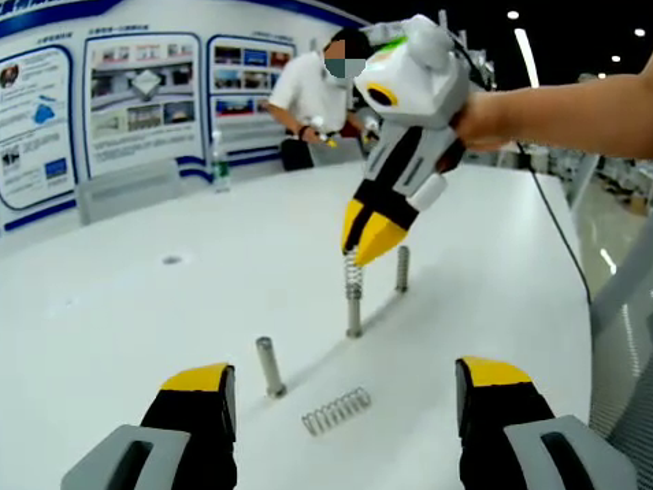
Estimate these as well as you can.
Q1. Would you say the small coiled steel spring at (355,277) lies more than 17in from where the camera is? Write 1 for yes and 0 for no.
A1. 0

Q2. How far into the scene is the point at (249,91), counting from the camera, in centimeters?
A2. Roughly 219.4cm.

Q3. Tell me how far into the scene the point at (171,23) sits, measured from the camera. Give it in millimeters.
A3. 1483mm or so.

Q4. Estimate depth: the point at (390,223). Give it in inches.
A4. It's roughly 8.5in from the lens.

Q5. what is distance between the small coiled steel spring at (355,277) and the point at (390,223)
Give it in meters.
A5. Approximately 0.067m.

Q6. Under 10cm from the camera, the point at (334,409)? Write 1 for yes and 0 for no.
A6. 0

